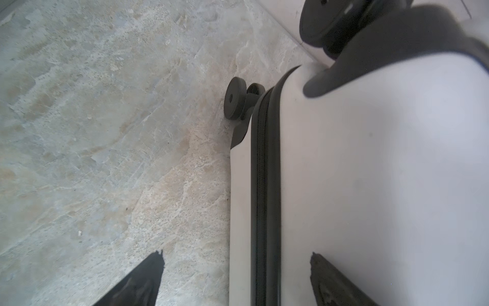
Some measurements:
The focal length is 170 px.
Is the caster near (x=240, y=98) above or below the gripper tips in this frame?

Above.

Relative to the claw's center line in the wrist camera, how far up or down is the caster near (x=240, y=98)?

56mm up.

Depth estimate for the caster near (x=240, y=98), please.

~232mm.

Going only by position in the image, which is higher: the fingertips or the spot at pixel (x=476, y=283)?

The fingertips.

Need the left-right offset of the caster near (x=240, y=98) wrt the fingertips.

8mm right.

